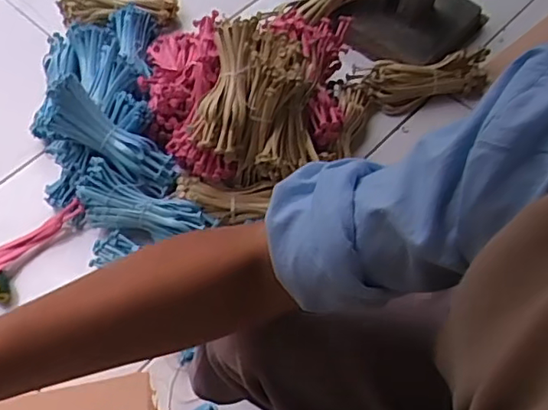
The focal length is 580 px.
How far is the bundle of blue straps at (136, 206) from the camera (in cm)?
84.1
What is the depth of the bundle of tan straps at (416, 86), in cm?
98.7
